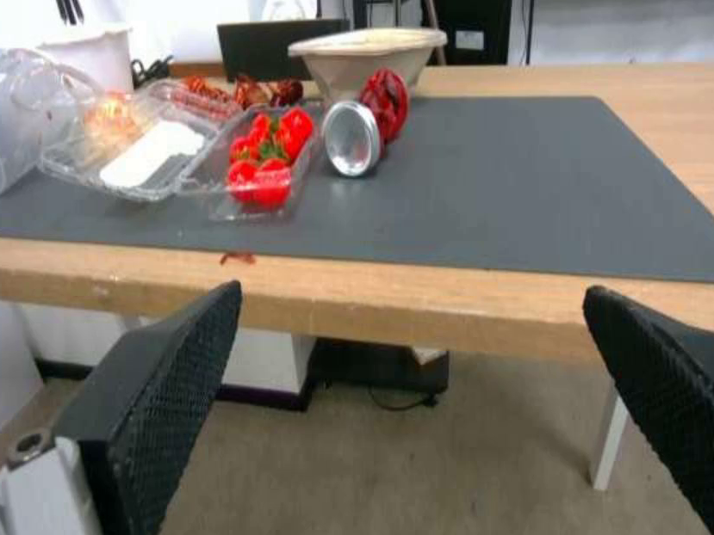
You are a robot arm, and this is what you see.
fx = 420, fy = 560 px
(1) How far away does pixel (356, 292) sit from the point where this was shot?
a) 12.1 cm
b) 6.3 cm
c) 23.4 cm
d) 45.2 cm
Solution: c) 23.4 cm
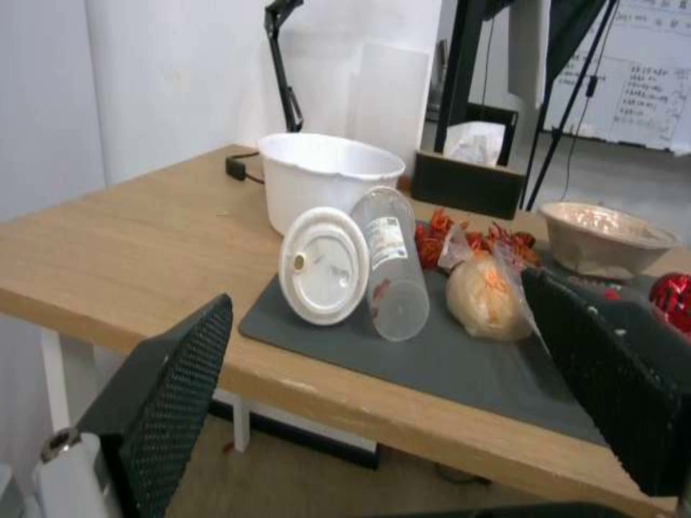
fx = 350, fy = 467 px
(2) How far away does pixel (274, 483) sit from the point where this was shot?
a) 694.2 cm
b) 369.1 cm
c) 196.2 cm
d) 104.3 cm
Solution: d) 104.3 cm
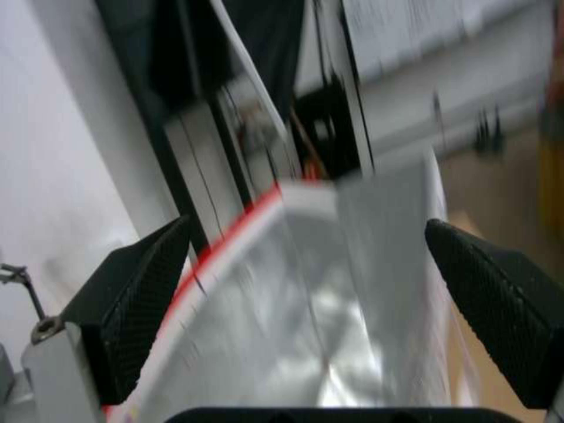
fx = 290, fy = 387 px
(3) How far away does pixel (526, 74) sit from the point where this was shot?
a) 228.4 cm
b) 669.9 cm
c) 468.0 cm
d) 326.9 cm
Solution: a) 228.4 cm
